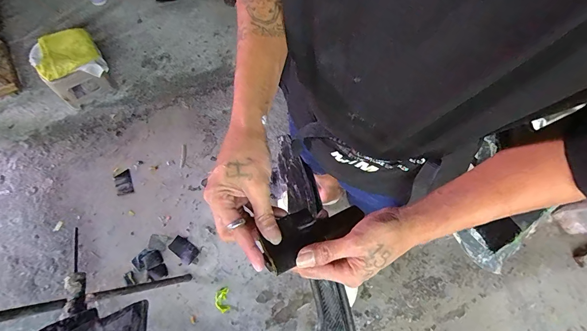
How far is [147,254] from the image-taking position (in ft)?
4.249

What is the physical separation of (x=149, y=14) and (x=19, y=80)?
719mm

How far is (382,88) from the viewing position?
30.6 cm

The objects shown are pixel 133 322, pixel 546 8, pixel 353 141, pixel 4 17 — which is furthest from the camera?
pixel 4 17

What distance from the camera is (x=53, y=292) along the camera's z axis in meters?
1.259

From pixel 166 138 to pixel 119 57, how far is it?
1.563ft

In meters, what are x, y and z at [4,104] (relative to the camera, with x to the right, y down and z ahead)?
(-1.427, -0.303, 1.550)

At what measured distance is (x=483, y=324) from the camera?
1290 mm

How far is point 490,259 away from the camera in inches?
29.30

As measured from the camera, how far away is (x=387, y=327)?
1.256 m

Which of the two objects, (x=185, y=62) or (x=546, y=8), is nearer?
(x=546, y=8)

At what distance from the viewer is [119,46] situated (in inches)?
60.21

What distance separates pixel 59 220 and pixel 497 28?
5.408 feet

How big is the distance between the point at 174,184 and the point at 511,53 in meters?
1.385

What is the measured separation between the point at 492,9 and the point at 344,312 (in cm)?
50.9

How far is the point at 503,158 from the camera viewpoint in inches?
13.55

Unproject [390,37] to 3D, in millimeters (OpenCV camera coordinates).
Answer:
(82, -108, 264)

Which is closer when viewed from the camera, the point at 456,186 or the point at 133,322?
the point at 456,186

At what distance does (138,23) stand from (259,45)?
1.573 meters

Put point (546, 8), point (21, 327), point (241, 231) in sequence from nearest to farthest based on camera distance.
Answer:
point (546, 8) < point (241, 231) < point (21, 327)

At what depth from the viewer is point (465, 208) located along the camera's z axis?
13.00 inches

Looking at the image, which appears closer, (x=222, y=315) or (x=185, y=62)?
(x=222, y=315)

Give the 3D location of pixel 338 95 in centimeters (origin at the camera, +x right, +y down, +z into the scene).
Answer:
(5.3, -8.2, 36.8)
